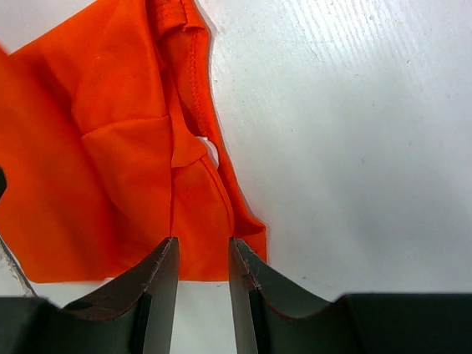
**Question:** tcp to the orange cloth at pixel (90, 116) along the approach axis, how far
A) 0.116 metres
B) 0.082 metres
**Answer:** A

**Question:** does the gripper's pointing line pass within 0.039 metres of the orange cloth
A) Yes
B) No
**Answer:** B

